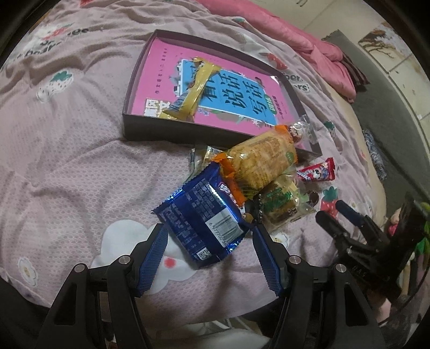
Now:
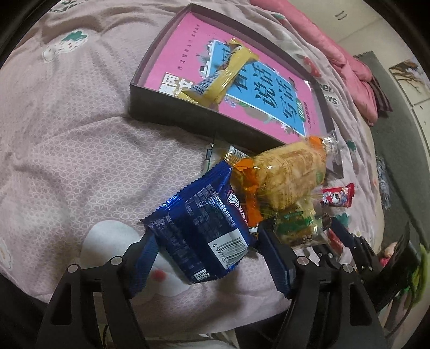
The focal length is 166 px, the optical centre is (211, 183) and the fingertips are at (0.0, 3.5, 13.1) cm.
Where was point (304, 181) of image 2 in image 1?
[275, 161]
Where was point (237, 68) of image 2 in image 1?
[203, 83]
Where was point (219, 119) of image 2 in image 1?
[196, 128]
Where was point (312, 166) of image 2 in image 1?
[279, 148]
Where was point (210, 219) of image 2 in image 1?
[204, 202]
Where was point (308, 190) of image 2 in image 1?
[282, 169]
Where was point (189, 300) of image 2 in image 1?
[199, 282]
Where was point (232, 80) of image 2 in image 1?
[200, 94]
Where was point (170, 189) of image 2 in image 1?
[166, 188]
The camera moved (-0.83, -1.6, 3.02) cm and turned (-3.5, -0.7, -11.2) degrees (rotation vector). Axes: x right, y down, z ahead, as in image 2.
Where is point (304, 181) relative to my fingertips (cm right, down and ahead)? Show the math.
In image 1: (275, 161)
Lens distortion: too large to triangulate
Depth ≈ 12.1 cm
Right of the camera ≈ 7.6 cm
Down from the camera ≈ -0.2 cm
From the fingertips = (right, down, depth) − fingertips = (7.6, -0.2, 12.1) − (0.0, 3.5, 13.1) = (7.6, -3.7, -1.0) cm
Between the fingers? no
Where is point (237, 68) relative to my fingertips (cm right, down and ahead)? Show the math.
In image 1: (203, 83)
Lens distortion: too large to triangulate
Depth ≈ 12.4 cm
Right of the camera ≈ 2.4 cm
Down from the camera ≈ -10.6 cm
From the fingertips = (right, down, depth) − fingertips = (2.4, -10.6, 12.4) − (0.0, 3.5, 13.1) = (2.4, -14.1, -0.7) cm
Between the fingers? no
